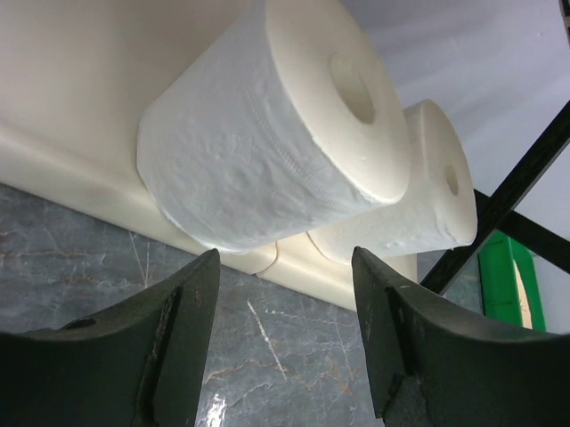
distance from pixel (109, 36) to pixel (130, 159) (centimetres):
7.0
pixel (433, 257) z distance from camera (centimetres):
52.9
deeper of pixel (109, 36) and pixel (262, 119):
pixel (109, 36)
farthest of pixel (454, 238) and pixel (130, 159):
pixel (454, 238)
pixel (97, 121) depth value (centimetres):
17.2
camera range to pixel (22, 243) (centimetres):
16.1
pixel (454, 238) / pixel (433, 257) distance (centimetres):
32.0
